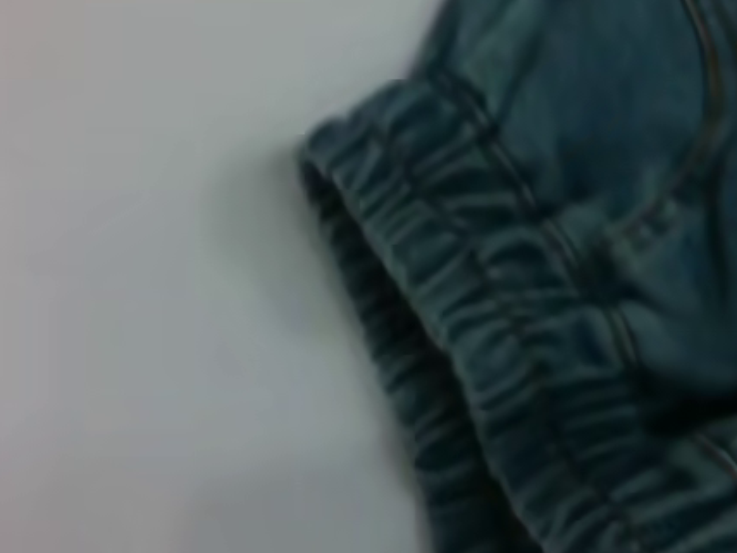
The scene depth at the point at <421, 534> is 254 mm.
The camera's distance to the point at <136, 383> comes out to 270 mm.
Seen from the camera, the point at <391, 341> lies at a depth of 267 mm.
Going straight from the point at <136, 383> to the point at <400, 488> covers 72 mm.
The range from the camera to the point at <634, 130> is 281 mm.
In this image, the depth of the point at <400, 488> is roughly 258 mm.
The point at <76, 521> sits 260 mm from the camera.
